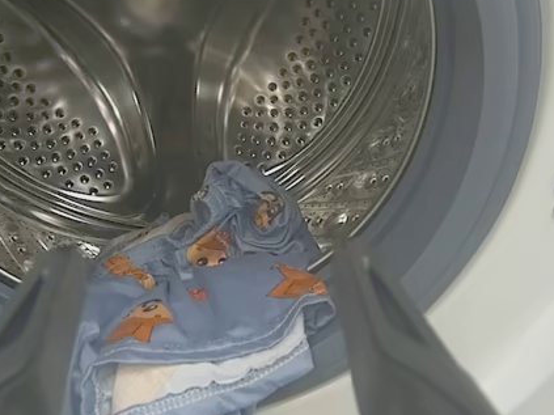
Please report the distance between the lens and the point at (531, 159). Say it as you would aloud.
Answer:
thirty-one centimetres
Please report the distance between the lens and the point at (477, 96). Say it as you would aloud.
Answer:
twenty-nine centimetres
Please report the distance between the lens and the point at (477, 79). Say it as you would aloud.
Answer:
twenty-nine centimetres
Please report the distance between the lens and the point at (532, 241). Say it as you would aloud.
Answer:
thirty-four centimetres
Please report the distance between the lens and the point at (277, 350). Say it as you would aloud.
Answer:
thirty-three centimetres
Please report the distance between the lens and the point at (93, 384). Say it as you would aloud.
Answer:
thirty centimetres
